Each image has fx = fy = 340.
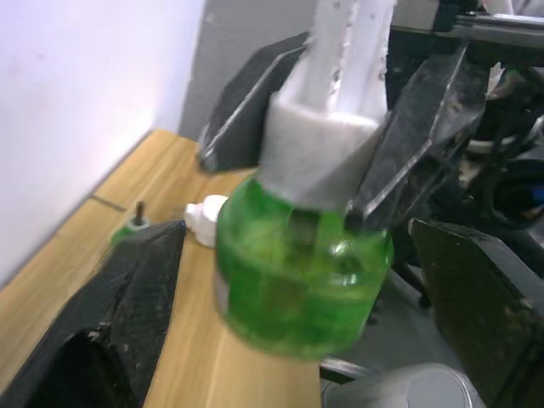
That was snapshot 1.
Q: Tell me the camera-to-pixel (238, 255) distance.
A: about 8.4 centimetres
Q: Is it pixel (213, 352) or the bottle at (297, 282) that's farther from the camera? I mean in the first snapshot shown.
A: pixel (213, 352)
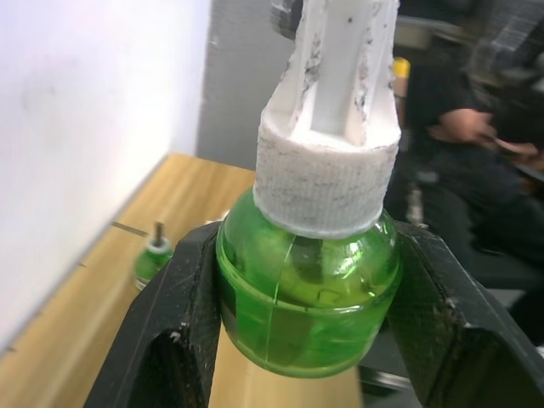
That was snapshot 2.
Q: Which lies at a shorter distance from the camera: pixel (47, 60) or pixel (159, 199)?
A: pixel (47, 60)
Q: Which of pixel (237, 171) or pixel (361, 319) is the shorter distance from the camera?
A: pixel (361, 319)
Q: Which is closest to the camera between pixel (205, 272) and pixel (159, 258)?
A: pixel (205, 272)
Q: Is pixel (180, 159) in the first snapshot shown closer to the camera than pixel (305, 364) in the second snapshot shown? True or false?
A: false
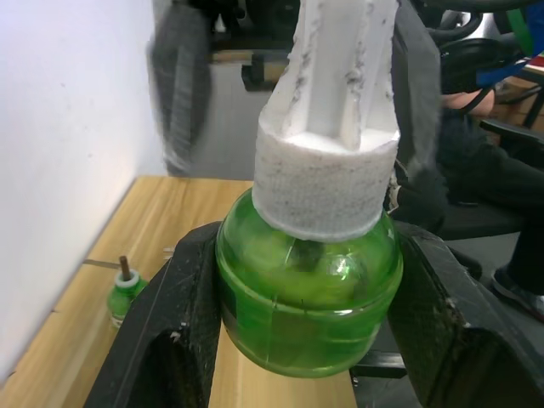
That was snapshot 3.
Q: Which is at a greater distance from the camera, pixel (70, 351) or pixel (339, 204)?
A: pixel (70, 351)
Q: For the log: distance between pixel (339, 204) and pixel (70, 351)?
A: about 33.0 centimetres
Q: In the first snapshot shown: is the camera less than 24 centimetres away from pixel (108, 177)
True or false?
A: false
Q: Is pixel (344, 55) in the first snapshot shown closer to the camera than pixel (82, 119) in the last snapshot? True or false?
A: true
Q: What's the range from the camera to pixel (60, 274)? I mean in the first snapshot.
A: about 30.5 centimetres
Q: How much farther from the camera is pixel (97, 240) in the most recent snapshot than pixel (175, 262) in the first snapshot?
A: 33.7 centimetres
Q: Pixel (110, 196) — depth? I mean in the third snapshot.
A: about 46.2 centimetres
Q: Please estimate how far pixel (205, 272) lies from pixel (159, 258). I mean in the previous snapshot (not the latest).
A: about 28.4 centimetres
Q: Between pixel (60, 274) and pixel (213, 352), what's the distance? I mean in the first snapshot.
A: about 15.8 centimetres
